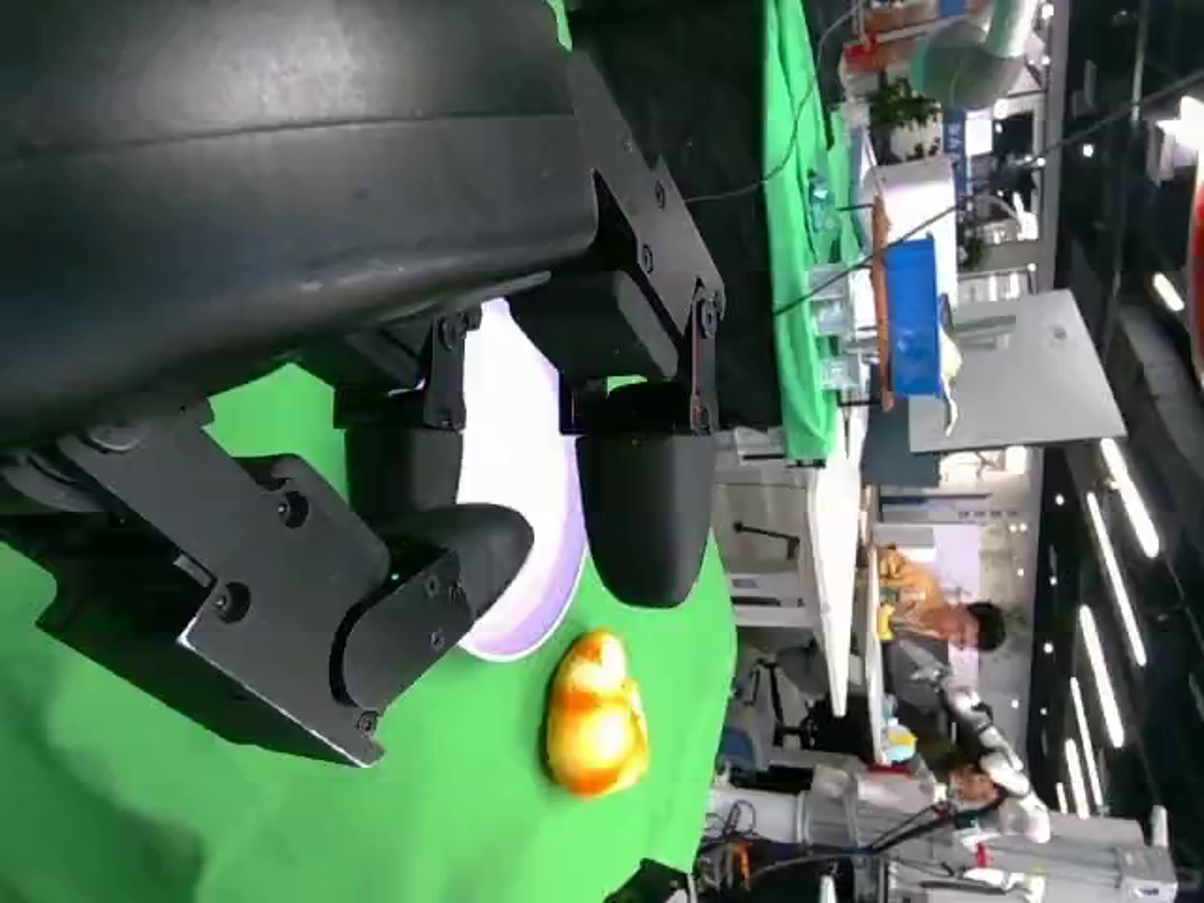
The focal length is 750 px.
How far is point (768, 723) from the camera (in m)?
3.316
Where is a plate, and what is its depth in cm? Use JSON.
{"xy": [523, 493], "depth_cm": 44.5}
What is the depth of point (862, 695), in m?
2.766
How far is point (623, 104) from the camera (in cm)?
93.9
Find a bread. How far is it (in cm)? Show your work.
Position in the image: (597, 712)
Opposite edges: (584, 634), (600, 797)
Size in the image = √((600 - 584)² + (797 - 634)²) = 164 px
Actual size ≈ 10.0 cm
Distance = focal length · actual size / size in the image = 750 · 10.0 / 164 = 45.7 cm
